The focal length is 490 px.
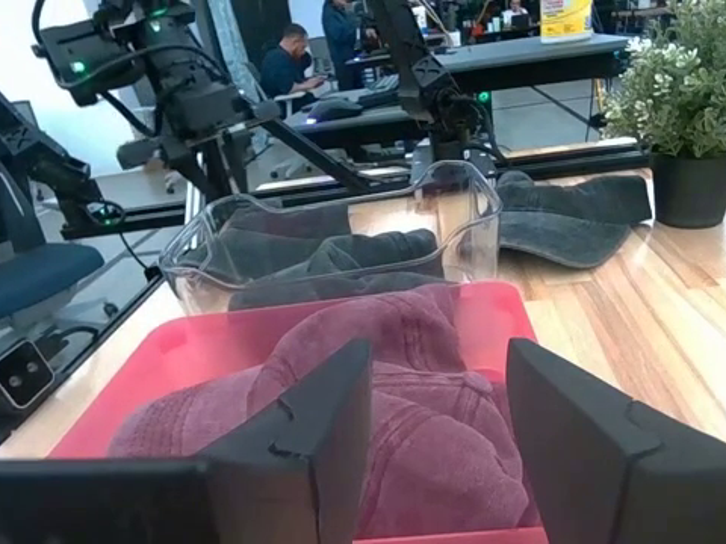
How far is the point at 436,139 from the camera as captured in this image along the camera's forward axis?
71.0 cm

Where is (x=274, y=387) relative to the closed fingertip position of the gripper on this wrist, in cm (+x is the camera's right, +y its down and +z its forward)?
(-5.9, 3.4, 11.9)

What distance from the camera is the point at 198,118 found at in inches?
21.14

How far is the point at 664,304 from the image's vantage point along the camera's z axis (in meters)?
0.38

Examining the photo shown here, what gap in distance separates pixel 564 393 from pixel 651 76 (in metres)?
0.45

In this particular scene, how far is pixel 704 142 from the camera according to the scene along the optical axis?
411mm

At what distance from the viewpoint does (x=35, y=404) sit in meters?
0.41

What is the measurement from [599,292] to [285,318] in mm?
269

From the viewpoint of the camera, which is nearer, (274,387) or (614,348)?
(274,387)

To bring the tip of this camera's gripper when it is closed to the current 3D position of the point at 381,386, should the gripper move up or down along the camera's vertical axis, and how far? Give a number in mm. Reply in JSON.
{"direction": "down", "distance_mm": 35}

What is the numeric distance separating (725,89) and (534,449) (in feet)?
1.44

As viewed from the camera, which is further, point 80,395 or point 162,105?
point 162,105

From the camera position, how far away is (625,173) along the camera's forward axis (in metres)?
0.67

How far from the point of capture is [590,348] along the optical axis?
0.35 meters

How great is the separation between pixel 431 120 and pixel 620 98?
0.28m

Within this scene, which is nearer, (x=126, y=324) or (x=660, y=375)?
(x=660, y=375)

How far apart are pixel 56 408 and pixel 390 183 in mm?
510

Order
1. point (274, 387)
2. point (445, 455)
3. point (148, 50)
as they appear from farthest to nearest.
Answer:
1. point (148, 50)
2. point (274, 387)
3. point (445, 455)

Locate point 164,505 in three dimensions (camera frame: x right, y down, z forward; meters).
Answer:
(-0.014, 0.017, 0.036)

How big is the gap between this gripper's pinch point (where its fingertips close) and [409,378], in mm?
134

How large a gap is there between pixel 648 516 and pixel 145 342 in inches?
12.42

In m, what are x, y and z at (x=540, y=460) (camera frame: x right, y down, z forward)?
(0.031, 0.033, 0.084)

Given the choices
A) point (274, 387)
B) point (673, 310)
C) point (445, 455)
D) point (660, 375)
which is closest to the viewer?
point (445, 455)

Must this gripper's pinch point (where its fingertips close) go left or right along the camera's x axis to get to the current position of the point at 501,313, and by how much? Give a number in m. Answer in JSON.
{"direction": "right", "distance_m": 0.074}

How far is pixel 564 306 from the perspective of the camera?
40.0cm

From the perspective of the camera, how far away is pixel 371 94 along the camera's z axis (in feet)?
3.82

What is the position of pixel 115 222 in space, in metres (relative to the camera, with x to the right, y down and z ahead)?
(-0.403, -0.081, 0.831)
